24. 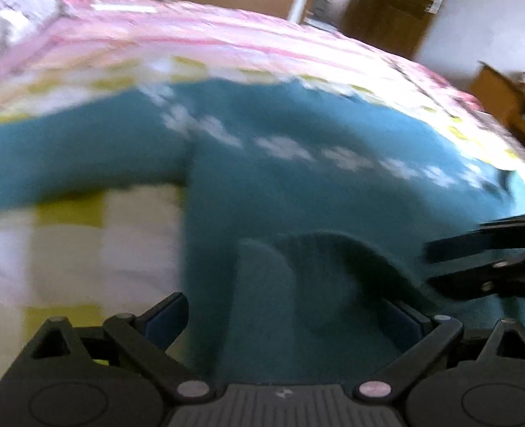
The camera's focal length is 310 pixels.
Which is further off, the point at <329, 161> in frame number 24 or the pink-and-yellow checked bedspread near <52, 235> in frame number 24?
The point at <329, 161> in frame number 24
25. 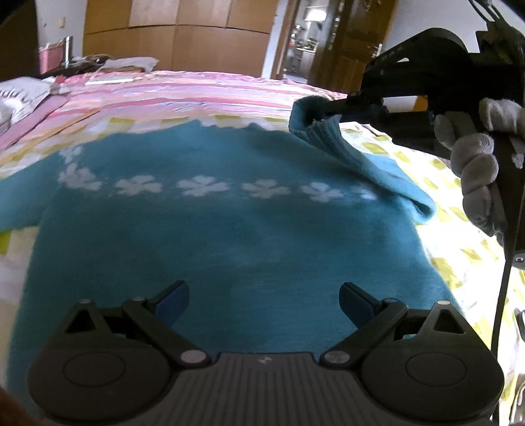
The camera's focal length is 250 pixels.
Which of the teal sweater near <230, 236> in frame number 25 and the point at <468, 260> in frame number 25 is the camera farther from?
The point at <468, 260> in frame number 25
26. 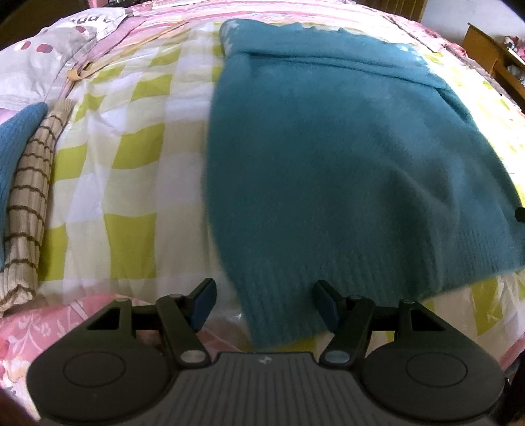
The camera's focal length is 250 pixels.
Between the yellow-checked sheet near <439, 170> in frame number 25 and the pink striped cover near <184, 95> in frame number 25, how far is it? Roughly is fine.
78 centimetres
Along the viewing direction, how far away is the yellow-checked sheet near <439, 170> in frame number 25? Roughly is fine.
58 centimetres
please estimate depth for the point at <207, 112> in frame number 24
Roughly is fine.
28 centimetres
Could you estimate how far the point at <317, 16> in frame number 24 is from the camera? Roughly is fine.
446 centimetres
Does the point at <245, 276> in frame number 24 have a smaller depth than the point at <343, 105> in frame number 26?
Yep
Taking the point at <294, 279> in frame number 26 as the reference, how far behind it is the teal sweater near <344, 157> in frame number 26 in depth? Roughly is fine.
4 centimetres
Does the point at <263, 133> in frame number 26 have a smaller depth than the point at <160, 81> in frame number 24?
Yep
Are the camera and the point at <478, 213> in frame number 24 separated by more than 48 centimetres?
Nope
